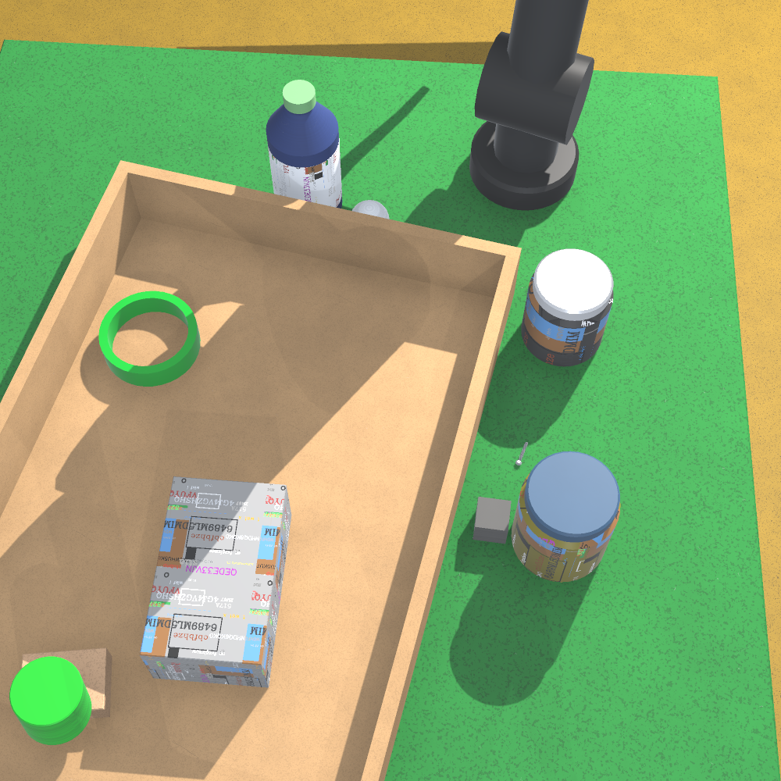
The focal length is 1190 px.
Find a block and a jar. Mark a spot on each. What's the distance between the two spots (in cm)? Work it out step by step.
Block: at (492, 520), depth ≈ 102.7 cm
Jar: at (567, 307), depth ≈ 105.7 cm
Gap in the image plane ≈ 19.8 cm
Depth gap = 105.7 − 102.7 = 3.0 cm
Distance = √(gap in the image plane² + depth gap²) = √(19.8² + 3.0²) = 20.0 cm
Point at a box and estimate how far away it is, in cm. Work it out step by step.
Location: (218, 583)
Opposite edges: (202, 682), (229, 480)
Size in pixels = √((229 − 202)² + (682 − 480)²) = 204 px
Actual size ≈ 16.6 cm
Distance from the camera = focal length × actual size ÷ size in pixels = 1190 × 16.6 ÷ 204 = 96.8 cm
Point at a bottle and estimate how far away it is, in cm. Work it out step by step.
Location: (304, 147)
Opposite edges: (268, 146), (339, 143)
Size in pixels = √((339 − 268)² + (146 − 143)²) = 71 px
Actual size ≈ 6.7 cm
Distance from the camera = focal length × actual size ÷ size in pixels = 1190 × 6.7 ÷ 71 = 112.3 cm
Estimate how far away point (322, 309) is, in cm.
116.4
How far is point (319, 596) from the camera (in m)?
1.020
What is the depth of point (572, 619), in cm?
101.3
